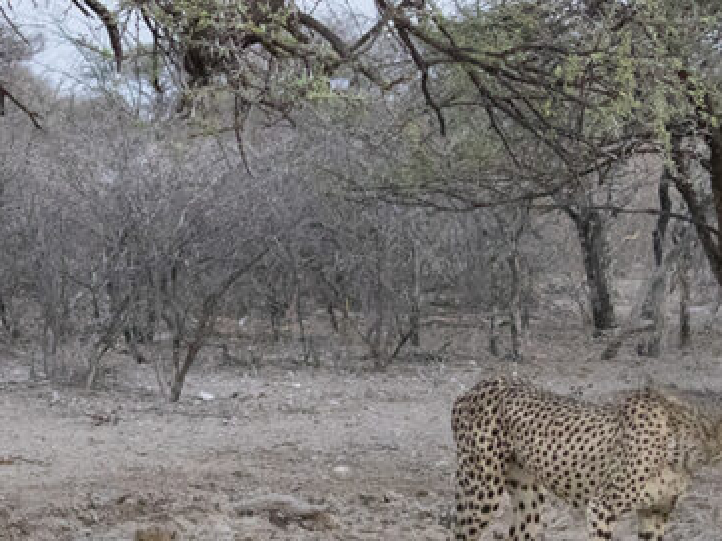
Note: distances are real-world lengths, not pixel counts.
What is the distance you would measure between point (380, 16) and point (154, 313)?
37.9ft

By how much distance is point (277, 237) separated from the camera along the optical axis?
19.1m

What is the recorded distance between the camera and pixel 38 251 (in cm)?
1827

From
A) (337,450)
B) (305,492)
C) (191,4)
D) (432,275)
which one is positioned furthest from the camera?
(432,275)

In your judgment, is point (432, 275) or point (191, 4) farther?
point (432, 275)

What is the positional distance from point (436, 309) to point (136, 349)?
5145mm

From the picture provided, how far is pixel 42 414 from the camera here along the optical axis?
15593mm

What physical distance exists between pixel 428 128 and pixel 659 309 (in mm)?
7574

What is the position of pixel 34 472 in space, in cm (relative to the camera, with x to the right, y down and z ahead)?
(-232, 144, 1230)

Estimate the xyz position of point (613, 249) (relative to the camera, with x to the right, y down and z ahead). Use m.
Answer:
(3.78, -0.31, 27.23)

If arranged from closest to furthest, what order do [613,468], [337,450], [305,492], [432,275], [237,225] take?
[613,468] < [305,492] < [337,450] < [237,225] < [432,275]

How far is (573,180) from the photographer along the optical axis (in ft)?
33.3

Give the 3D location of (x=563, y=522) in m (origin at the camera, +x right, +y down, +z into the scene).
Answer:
(1.27, 1.59, 11.29)

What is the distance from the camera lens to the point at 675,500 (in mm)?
8460

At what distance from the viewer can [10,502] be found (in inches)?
428

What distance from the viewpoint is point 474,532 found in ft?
28.2

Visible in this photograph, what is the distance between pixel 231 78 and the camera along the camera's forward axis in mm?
7124

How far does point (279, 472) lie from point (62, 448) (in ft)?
6.42

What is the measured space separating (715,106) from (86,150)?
30.5 feet

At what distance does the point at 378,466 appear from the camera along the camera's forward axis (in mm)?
13260

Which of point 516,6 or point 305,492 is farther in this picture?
point 305,492

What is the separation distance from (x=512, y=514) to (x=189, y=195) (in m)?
9.86

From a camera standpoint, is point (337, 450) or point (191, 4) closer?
point (191, 4)
